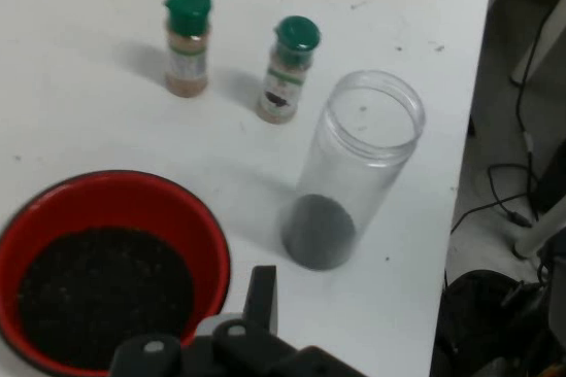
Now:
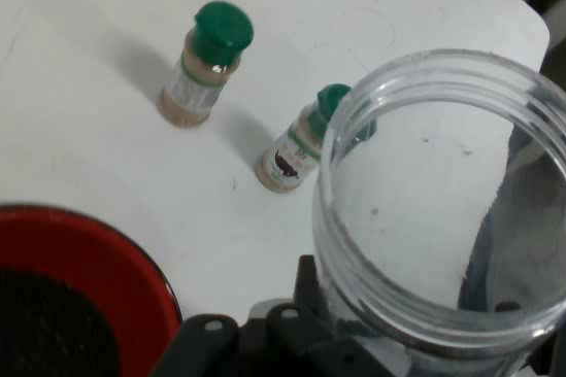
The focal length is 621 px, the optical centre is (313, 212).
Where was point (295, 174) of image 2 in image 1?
[284, 102]
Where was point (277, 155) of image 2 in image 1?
[266, 91]
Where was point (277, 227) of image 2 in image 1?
[286, 150]
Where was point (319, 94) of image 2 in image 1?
[275, 29]
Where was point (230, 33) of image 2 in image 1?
[193, 5]
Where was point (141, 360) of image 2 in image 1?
[202, 262]
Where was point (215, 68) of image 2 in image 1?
[194, 38]
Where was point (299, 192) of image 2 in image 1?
[296, 118]
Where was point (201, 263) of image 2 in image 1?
[233, 192]
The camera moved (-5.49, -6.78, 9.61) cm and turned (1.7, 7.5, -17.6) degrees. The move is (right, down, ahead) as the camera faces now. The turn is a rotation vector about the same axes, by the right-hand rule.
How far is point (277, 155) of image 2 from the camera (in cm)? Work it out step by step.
Same point in image 1: (266, 91)
Lens distortion: small
Without the rotation = (266, 91) rotated by (-1.7, -7.5, 17.6) degrees = (221, 87)
Parallax in y = 87 − 155 = -68 px
Pixels from centre = 87 − 212 = -125 px
Depth = (focal length × move down − pixels from centre × move ahead) / parallax = (621 × (-6.78) − (-125) × 9.61) / (-68) = (-4210.38 − (-1201.25)) / (-68) = -3009.13 / (-68) = 44.3 cm
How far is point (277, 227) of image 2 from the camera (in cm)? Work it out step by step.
Same point in image 1: (286, 150)
Lens distortion: small
Without the rotation = (286, 150) rotated by (-1.7, -7.5, 17.6) degrees = (223, 150)
Parallax in y = 150 − 227 = -77 px
Pixels from centre = 150 − 212 = -62 px
Depth = (focal length × move down − pixels from centre × move ahead) / parallax = (621 × (-6.78) − (-62) × 9.61) / (-77) = (-4210.38 − (-595.82)) / (-77) = -3614.56 / (-77) = 46.9 cm
